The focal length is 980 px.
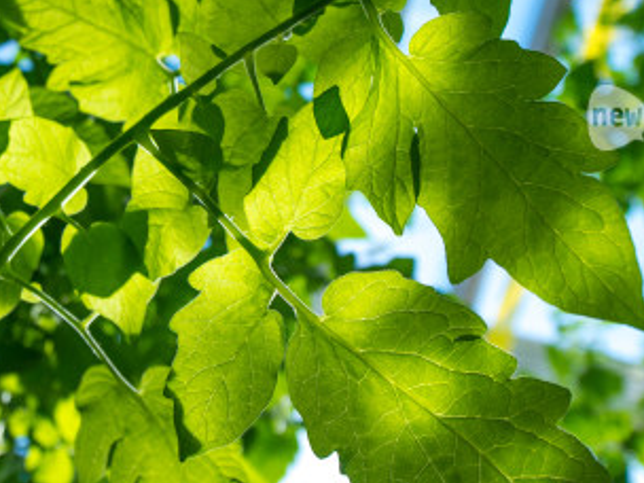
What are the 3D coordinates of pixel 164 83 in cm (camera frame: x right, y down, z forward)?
(-7, -7, 41)

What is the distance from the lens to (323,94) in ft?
1.31

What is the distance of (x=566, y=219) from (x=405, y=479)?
11cm

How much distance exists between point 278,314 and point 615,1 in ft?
5.31

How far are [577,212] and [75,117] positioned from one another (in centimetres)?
26

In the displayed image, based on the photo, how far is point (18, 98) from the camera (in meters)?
0.42

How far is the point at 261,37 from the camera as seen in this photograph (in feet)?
1.21

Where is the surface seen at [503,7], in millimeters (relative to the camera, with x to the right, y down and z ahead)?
(73, -96, 403)

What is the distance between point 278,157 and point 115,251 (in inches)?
3.4

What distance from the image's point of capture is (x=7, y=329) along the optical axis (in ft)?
2.31

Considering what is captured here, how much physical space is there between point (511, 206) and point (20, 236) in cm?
18

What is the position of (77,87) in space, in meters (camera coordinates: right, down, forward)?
(-0.10, -0.06, 0.40)

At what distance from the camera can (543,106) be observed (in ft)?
1.19

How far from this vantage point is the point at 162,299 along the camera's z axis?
768mm

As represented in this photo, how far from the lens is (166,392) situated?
41 centimetres

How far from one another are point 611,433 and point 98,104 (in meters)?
1.46

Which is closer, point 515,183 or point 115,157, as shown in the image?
point 515,183

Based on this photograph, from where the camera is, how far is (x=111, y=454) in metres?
0.50

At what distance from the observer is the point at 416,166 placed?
0.38 metres
